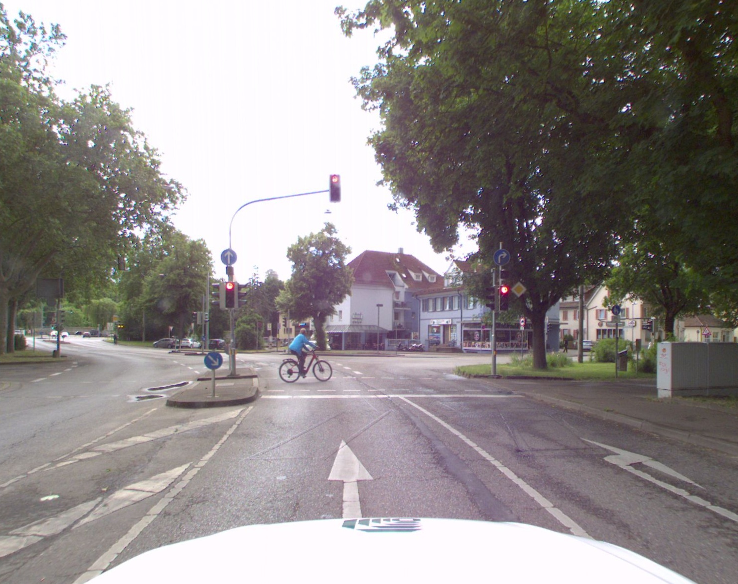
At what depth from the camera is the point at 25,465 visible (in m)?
5.82

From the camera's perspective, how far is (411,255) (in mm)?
75732

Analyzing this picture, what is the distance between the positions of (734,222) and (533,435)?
5.38 metres

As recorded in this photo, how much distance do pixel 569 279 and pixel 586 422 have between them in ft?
42.1

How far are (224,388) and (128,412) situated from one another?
3.08 m

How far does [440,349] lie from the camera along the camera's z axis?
55.4m

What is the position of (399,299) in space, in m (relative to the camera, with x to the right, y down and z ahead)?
(4.39, 1.19, 68.38)

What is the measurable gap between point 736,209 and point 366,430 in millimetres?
7291

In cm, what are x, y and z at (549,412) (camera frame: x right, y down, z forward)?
(361, 238, 940)

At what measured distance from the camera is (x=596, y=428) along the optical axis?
7.90 m

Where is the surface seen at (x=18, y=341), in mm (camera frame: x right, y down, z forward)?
(-34493, 4867, 47451)

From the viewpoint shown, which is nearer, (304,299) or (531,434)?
(531,434)

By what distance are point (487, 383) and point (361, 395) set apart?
17.8 feet

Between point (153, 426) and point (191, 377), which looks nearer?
point (153, 426)

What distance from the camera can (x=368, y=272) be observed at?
67389 millimetres

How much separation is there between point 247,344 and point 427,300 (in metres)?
23.5

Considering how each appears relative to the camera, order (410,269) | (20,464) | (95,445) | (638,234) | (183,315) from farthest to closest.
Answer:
(183,315), (410,269), (638,234), (95,445), (20,464)

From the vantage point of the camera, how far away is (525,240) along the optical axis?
22.3 meters

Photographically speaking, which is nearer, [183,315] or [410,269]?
[410,269]

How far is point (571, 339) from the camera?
220ft

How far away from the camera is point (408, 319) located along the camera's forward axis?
225 ft

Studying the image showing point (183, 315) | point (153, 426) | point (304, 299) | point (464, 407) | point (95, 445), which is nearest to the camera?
point (95, 445)

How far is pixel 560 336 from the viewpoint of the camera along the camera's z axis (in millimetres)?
69136
